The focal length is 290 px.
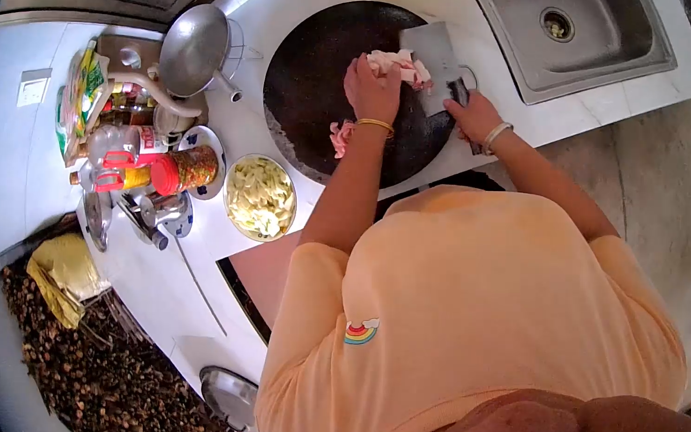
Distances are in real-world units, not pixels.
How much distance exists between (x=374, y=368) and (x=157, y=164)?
23.65 inches

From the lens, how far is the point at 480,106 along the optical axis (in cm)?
40.0

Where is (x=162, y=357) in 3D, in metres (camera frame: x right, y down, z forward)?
(-1.633, 1.201, 1.881)

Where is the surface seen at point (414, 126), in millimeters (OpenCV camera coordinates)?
(123, -164, 489)

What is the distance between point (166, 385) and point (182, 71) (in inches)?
97.15

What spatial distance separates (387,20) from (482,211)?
0.411 meters

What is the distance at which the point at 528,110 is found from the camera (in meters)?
0.435

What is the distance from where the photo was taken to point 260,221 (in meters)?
0.614

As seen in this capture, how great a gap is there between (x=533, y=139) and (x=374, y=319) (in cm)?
46.8

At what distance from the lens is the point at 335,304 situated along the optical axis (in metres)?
0.280

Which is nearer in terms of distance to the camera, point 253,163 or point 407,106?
point 407,106

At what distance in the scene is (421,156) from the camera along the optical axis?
0.500 m

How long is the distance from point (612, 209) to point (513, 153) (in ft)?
4.451

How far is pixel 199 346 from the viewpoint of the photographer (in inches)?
38.68

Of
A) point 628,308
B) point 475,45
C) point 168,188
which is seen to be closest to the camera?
point 628,308

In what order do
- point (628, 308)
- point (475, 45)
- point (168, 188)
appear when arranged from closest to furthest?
point (628, 308) < point (475, 45) < point (168, 188)

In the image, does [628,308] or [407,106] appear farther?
[407,106]

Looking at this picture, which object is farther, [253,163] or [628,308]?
[253,163]

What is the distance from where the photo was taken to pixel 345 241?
35.7 cm

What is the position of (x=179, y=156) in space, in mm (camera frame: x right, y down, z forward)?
(-383, -132, 563)

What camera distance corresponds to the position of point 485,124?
1.285 ft

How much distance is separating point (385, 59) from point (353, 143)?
6.76 inches

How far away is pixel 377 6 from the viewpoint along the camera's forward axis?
1.445ft
